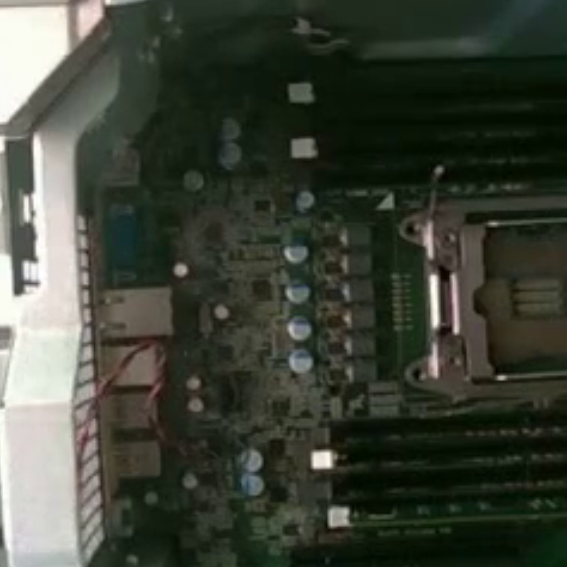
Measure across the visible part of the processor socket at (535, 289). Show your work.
True span ≈ 7.6 cm
Edges: (532, 197), (539, 395)
Apparent span = sqrt((539 - 532)^2 + (395 - 197)^2) = 198 px
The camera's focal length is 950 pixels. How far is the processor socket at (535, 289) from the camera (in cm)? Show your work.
Depth = focal length * true span / apparent span = 950 * 7.6 / 198 = 36.5 cm
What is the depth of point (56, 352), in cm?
21.9
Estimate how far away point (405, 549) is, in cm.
35.9
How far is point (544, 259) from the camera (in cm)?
35.9
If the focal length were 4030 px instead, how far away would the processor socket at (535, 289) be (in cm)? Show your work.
Depth = focal length * true span / apparent span = 4030 * 7.6 / 198 = 154.7 cm
